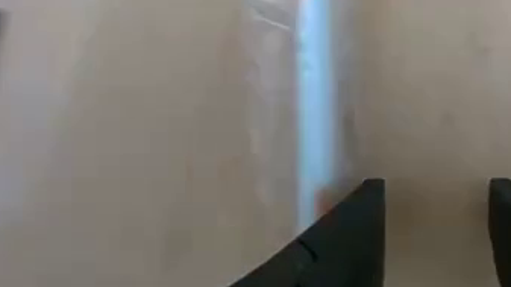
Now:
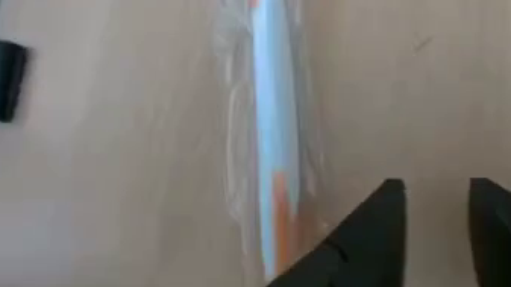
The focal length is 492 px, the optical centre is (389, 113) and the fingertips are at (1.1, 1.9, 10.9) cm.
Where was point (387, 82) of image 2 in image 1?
[435, 84]
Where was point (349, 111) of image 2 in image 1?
[391, 111]
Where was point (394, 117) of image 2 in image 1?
[441, 121]
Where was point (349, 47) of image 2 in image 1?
[395, 44]
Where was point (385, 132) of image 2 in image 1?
[430, 136]
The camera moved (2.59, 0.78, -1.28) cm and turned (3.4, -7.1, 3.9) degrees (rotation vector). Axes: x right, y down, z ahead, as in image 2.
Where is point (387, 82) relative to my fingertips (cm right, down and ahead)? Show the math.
Same point in image 1: (435, 84)
Lens distortion: small
Corrected for the turn = (435, 84) rotated by (-3.4, 7.1, -3.9) degrees = (496, 108)
Shift in x = 496 - 387 = 109 px
Pixels from centre = 496 - 389 = 107 px
Depth = (focal length · move right - pixels from centre · move ahead) / shift = (492 · 2.59 - 107 · (-1.28)) / 109 = (1274.28 - (-136.96)) / 109 = 1411.24 / 109 = 12.9 cm
Right of the camera = (x - centre x) · depth / focal length = (387 - 389) · 12.9 / 492 = -0.1 cm
Down from the camera = (y - centre y) · depth / focal length = (82 - 113) · 12.9 / 492 = -0.8 cm
From the fingertips = (right, down, depth) - fingertips = (-0.1, -0.8, 12.9) - (1.1, 1.9, 10.9) = (-1.2, -2.7, 2.0) cm
Between the fingers? no
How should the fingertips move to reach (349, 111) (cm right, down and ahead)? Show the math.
Same point in image 1: (391, 111)
Lens distortion: small
Corrected for the turn = (391, 111) rotated by (-3.4, 7.1, -3.9) degrees = (453, 138)
Shift in x = 453 - 349 = 104 px
Pixels from centre = 453 - 389 = 64 px
Depth = (focal length · move right - pixels from centre · move ahead) / shift = (492 · 2.59 - 64 · (-1.28)) / 104 = (1274.28 - (-81.92)) / 104 = 1356.2 / 104 = 13.0 cm
Right of the camera = (x - centre x) · depth / focal length = (349 - 389) · 13.0 / 492 = -1.1 cm
Down from the camera = (y - centre y) · depth / focal length = (111 - 113) · 13.0 / 492 = -0.1 cm
From the fingertips = (right, down, depth) - fingertips = (-1.1, -0.1, 13.0) - (1.1, 1.9, 10.9) = (-2.2, -2.0, 2.1) cm
Between the fingers? no
